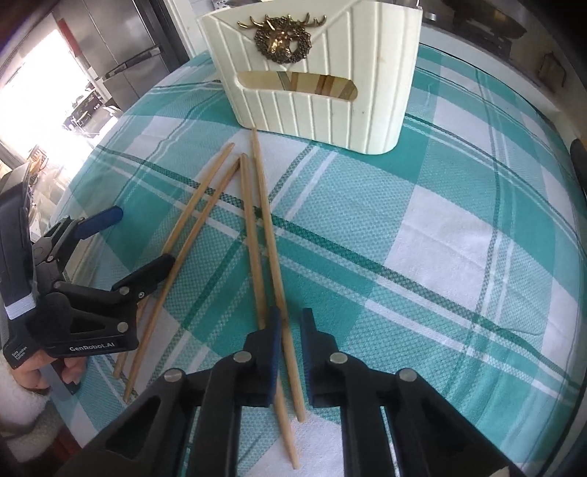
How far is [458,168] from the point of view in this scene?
5.84 inches

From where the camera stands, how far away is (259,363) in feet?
0.262

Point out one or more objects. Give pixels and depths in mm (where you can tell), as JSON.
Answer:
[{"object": "tablecloth", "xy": [440, 257], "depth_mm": 128}, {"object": "holder", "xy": [316, 73]}]

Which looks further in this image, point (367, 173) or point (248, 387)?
point (367, 173)

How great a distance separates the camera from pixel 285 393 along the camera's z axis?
115mm

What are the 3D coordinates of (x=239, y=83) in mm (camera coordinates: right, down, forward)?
(-41, -140, 144)

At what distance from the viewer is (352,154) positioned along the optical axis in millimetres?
167

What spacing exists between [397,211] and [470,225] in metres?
0.065

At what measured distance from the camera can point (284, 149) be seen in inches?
7.02

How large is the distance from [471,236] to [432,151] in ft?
0.281

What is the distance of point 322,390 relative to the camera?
0.068m

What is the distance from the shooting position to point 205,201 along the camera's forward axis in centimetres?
17.1

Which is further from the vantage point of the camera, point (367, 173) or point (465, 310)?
point (367, 173)

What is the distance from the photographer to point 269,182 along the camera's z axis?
0.551ft

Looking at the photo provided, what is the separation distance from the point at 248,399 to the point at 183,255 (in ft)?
0.395

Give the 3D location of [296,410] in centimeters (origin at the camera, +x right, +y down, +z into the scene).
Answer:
(0.4, 9.2, 11.0)

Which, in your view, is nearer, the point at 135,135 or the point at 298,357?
the point at 298,357

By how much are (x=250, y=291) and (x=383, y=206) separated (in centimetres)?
10.8
